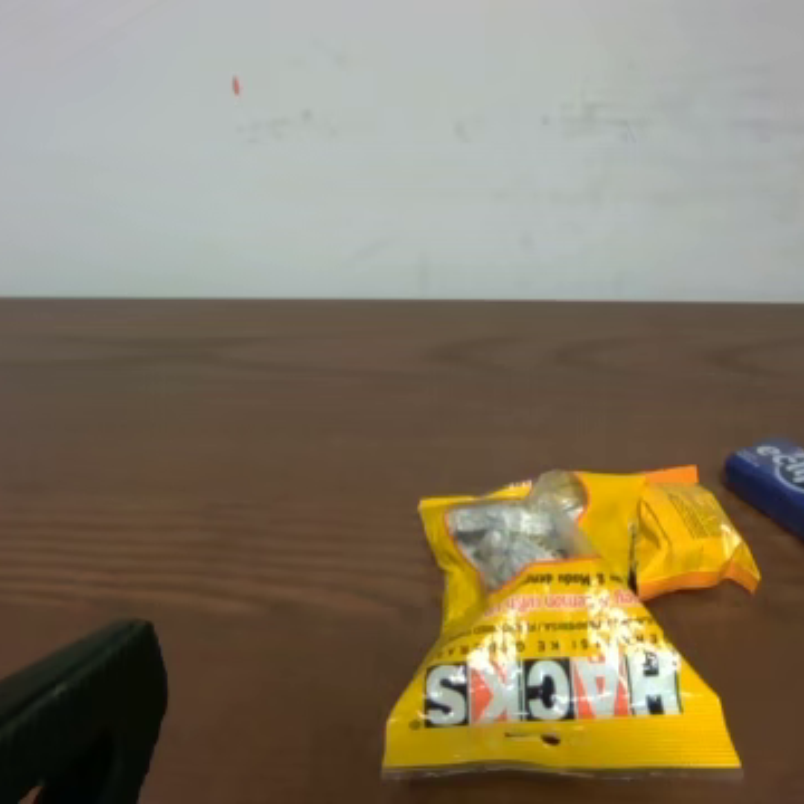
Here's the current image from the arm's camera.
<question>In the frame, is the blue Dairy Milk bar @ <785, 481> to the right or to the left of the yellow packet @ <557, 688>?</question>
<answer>right</answer>
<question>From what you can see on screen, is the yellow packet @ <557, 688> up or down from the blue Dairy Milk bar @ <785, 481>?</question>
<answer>down</answer>
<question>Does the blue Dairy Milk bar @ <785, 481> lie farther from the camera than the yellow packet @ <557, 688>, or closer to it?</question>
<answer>farther</answer>
